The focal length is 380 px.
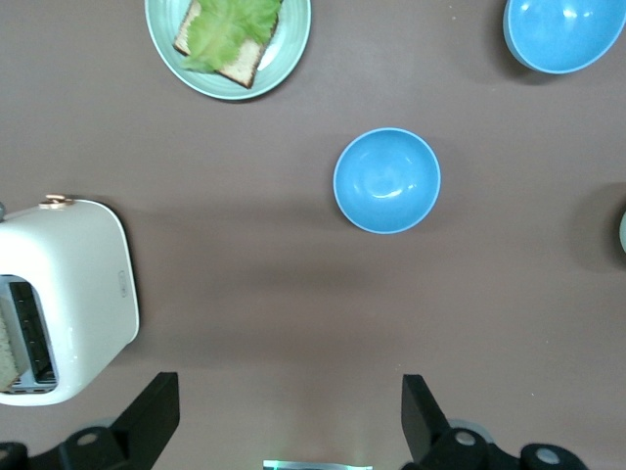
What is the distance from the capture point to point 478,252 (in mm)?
555

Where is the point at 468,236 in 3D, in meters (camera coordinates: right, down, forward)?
(0.221, -0.004, 0.549)

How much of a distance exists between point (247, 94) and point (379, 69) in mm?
172

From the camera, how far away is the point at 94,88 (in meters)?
0.500

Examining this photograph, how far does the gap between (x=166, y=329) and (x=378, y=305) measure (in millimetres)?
334

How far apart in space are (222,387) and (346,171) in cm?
40.7

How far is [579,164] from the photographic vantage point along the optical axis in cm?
51.8

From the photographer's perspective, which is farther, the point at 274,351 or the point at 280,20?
the point at 274,351

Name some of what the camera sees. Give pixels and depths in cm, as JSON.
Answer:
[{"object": "duller blue bowl", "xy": [386, 179], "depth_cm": 51.5}, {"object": "green plate", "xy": [293, 49], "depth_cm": 47.3}, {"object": "white toaster", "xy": [73, 294], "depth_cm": 42.5}]

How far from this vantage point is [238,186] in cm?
53.4

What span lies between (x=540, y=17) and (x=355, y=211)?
1.076 ft

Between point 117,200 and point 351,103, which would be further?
point 117,200

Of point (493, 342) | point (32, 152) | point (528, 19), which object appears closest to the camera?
point (528, 19)

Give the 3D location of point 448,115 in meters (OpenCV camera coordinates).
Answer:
(0.177, -0.166, 0.504)

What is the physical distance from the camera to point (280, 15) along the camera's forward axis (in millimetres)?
467

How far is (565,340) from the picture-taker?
592 millimetres

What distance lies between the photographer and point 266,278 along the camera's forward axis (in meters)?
0.572

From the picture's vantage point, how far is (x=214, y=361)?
2.013 feet
